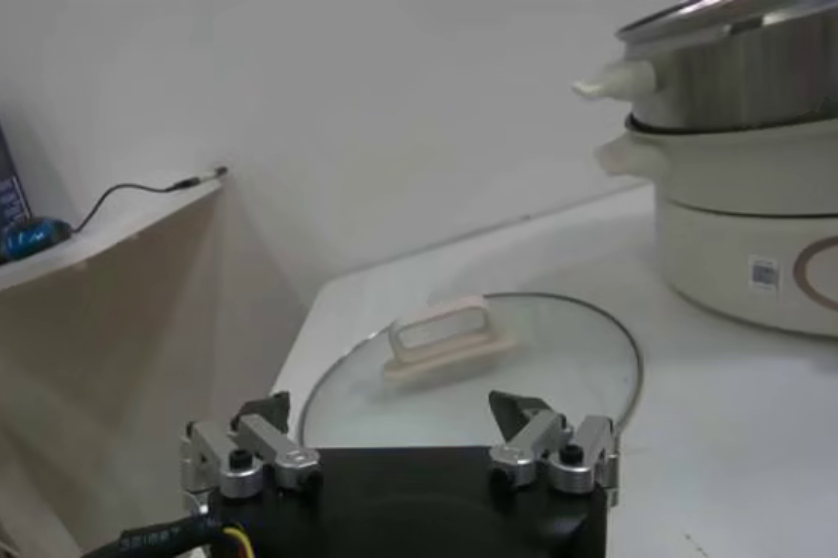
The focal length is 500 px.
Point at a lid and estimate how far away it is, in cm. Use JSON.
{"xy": [560, 357], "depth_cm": 40.1}
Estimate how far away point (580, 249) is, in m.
0.570
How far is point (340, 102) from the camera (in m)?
0.705
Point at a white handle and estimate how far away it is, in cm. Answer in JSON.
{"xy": [462, 307], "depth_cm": 41.5}
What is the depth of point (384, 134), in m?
0.712
